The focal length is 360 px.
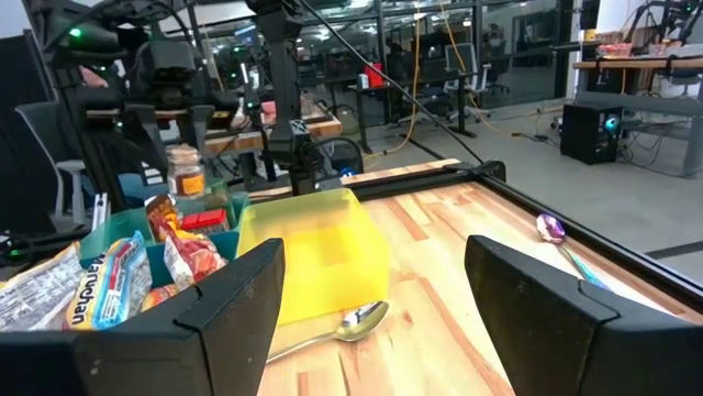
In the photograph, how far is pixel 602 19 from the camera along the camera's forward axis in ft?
10.903

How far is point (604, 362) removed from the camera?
0.204 feet

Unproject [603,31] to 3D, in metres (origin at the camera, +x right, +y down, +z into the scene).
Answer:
(2.381, -1.541, 3.330)

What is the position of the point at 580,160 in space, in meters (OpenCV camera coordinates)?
(2.154, -0.333, 3.325)

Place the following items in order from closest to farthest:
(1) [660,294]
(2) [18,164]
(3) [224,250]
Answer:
(1) [660,294]
(3) [224,250]
(2) [18,164]

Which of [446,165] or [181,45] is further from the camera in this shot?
[446,165]

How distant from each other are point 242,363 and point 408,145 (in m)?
4.396

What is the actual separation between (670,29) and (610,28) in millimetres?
450

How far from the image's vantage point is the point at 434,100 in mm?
4964

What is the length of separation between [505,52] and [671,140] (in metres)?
2.455

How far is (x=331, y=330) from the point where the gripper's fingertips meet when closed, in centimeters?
32.4

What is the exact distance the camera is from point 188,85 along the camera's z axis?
1.499ft

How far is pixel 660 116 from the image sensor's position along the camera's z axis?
306.4cm

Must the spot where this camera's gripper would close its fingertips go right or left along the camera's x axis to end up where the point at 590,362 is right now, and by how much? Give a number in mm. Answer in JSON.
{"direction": "right", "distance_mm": 34}

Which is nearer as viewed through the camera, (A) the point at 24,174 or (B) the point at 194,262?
(B) the point at 194,262

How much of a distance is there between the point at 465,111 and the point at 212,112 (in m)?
5.118

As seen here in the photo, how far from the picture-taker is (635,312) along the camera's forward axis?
0.064 metres

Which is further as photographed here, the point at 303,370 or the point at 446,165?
the point at 446,165

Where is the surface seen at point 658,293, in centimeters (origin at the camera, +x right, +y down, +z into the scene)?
(34.1, 10.7, 39.2)

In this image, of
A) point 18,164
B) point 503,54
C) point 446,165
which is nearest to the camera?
point 446,165

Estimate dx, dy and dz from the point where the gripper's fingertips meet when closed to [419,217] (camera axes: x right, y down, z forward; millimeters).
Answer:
(115, 21, 547)

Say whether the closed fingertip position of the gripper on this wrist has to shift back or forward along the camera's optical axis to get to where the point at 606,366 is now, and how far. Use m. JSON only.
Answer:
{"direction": "back", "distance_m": 0.048}

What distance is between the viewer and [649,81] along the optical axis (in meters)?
3.137

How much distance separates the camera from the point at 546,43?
4.883 meters

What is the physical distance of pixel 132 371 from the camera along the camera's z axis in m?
0.044

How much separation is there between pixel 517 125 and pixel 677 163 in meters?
2.055

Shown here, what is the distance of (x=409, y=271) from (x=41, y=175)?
3311 mm
